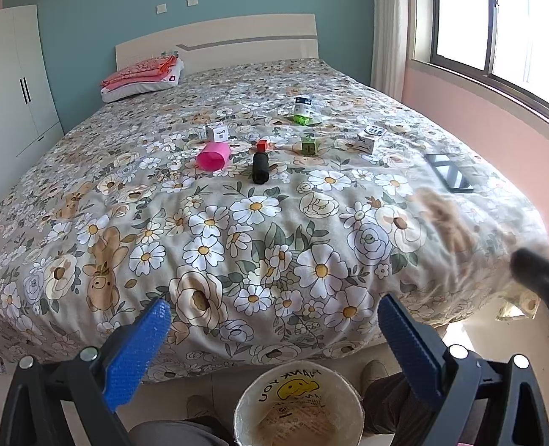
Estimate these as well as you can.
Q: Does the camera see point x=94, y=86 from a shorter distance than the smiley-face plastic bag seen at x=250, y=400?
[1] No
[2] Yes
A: [1] No
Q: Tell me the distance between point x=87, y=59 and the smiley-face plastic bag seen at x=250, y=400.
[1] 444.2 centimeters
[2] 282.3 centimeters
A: [2] 282.3 centimeters
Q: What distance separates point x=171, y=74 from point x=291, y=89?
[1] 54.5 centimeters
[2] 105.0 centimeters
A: [2] 105.0 centimeters
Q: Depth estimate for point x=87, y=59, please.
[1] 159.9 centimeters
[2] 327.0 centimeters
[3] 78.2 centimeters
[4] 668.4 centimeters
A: [1] 159.9 centimeters
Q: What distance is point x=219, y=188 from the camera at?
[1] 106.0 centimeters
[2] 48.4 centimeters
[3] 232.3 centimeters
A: [2] 48.4 centimeters
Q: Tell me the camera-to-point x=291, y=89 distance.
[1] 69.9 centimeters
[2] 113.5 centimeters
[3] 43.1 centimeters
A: [2] 113.5 centimeters
